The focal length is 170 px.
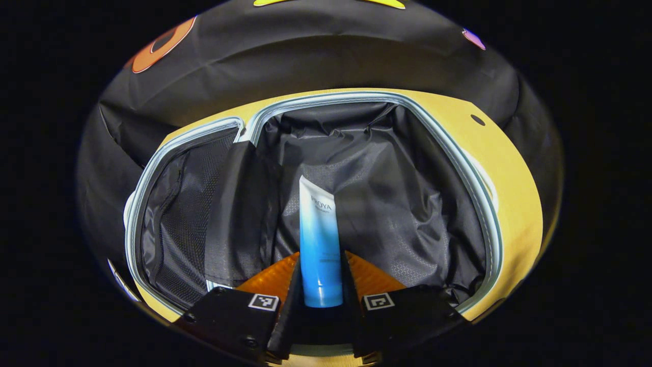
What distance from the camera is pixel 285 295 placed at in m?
0.071

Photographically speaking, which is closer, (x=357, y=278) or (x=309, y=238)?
(x=357, y=278)

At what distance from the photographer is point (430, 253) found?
0.427ft

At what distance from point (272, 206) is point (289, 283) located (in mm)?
95

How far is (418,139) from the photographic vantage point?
0.174 m

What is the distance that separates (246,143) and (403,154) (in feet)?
0.628

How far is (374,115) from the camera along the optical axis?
0.211 meters

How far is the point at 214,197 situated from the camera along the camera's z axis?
0.120 metres

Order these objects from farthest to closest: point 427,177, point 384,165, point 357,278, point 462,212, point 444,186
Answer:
point 384,165
point 427,177
point 444,186
point 462,212
point 357,278

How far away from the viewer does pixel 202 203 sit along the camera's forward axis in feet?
0.489

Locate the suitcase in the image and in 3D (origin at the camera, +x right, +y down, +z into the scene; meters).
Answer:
[387,204], at (0.069, 0.022, 0.168)

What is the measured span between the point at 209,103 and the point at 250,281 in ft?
1.535

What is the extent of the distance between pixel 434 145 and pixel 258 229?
0.689 feet

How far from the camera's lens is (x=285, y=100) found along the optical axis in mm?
191

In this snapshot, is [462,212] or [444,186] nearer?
[462,212]

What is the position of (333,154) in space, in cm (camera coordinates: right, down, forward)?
(1.1, -4.7, 20.8)

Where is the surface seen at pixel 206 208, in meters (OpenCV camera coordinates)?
(-0.132, 0.028, 0.146)

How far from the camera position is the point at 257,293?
0.227ft
